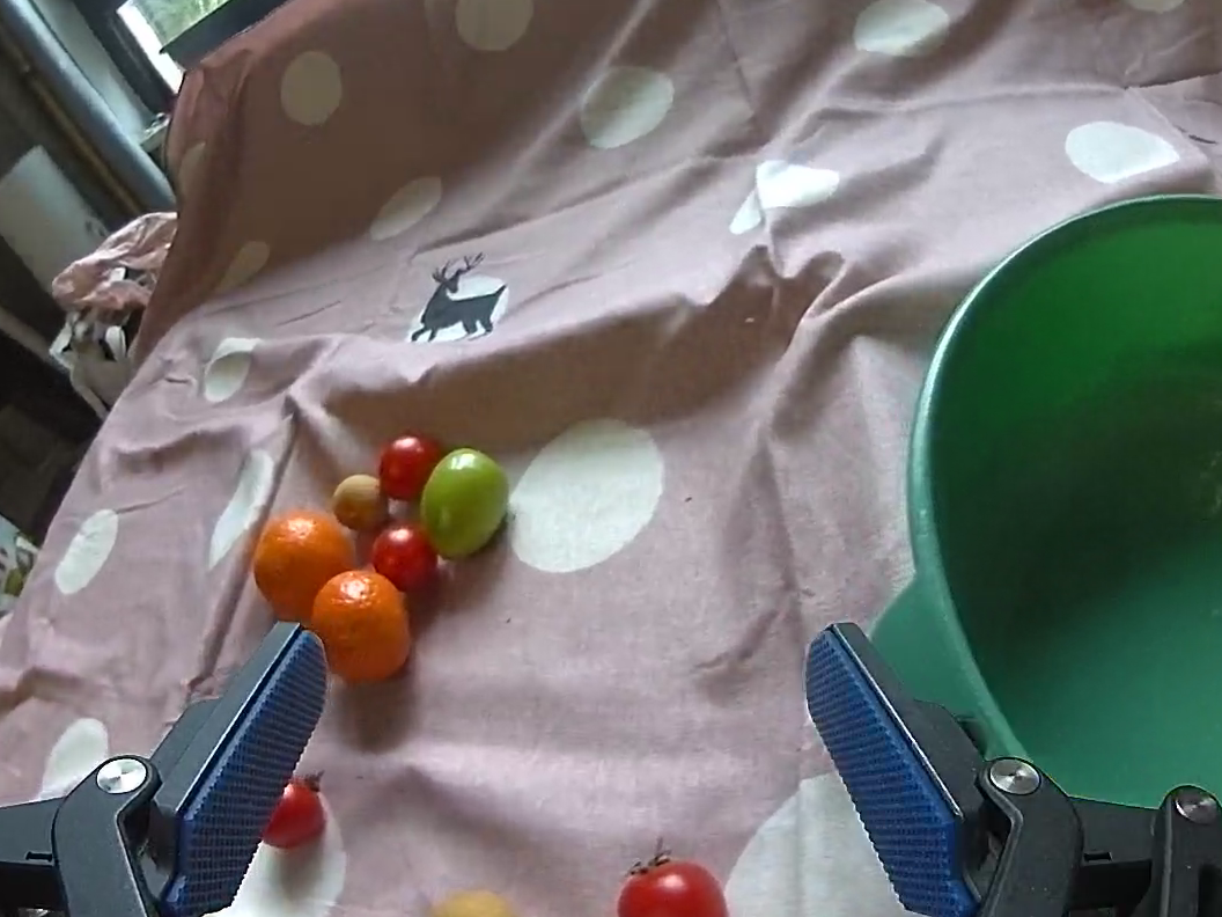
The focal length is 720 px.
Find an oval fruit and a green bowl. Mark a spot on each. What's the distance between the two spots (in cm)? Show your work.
Oval fruit: pixel (464, 498), depth ≈ 28.1 cm
Green bowl: pixel (1106, 586), depth ≈ 16.8 cm
Offset in the image plane ≈ 20.6 cm
Depth offset = 28.1 - 16.8 = 11.3 cm
Total distance = sqrt(offset in the image plane^2 + depth offset^2) = sqrt(20.6^2 + 11.3^2) = 23.5 cm
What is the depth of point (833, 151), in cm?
35.5
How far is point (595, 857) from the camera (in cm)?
18.7
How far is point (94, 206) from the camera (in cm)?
102.3
